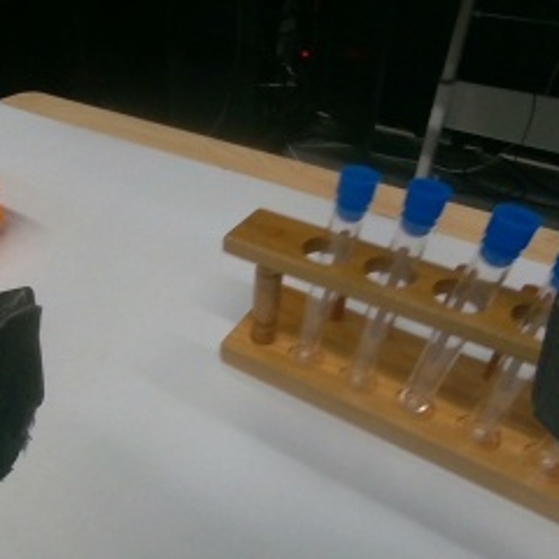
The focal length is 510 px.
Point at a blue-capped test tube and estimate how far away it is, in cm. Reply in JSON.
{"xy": [359, 178], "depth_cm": 20.2}
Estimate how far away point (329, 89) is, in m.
2.04
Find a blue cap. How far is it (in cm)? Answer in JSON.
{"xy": [513, 222], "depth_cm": 17.7}
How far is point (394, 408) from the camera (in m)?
0.25
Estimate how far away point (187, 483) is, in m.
0.23
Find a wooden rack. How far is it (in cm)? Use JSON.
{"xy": [271, 238], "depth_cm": 23.7}
